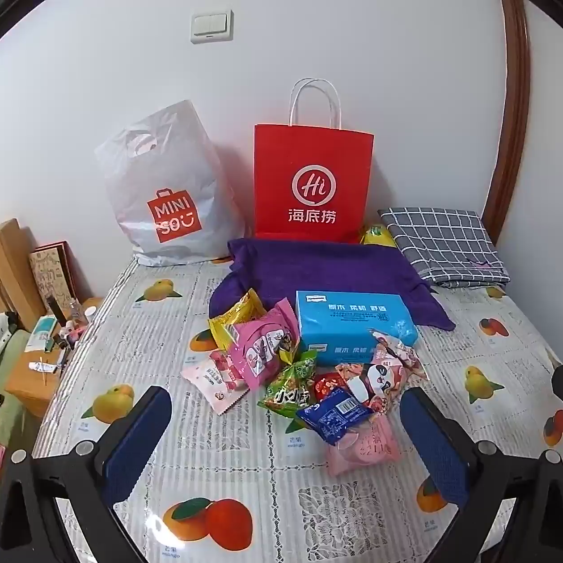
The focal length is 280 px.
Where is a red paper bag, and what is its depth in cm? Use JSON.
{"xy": [311, 174], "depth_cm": 47.2}
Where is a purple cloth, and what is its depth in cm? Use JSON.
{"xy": [277, 269], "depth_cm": 52.5}
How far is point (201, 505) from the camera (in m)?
0.199
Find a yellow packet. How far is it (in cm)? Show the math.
Position in the image: (247, 309)
Edge pixels: (213, 338), (261, 303)
Size in pixels = sqrt((261 - 213)^2 + (338 - 303)^2) = 59 px
True size ≈ 7.9 cm
Depth = focal length * true size / size in pixels = 280 * 7.9 / 59 = 37.5 cm
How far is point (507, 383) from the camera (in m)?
0.311
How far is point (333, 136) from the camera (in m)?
0.428
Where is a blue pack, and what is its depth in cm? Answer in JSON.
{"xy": [336, 321], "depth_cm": 32.9}
